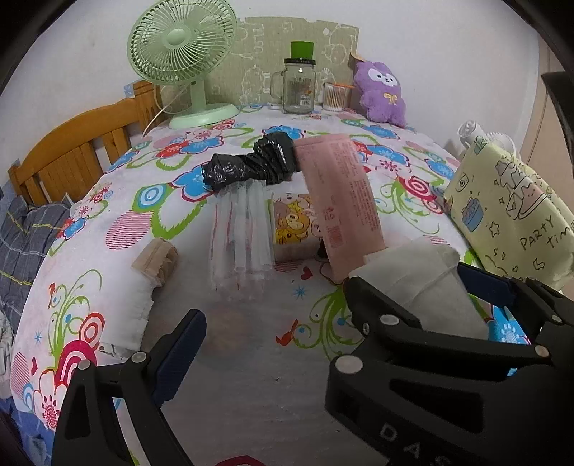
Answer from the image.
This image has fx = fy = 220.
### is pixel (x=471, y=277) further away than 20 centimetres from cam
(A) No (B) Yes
A

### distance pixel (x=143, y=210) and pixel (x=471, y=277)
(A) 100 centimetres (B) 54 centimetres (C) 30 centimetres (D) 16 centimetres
C

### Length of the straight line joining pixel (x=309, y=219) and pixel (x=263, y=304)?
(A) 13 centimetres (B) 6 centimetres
B

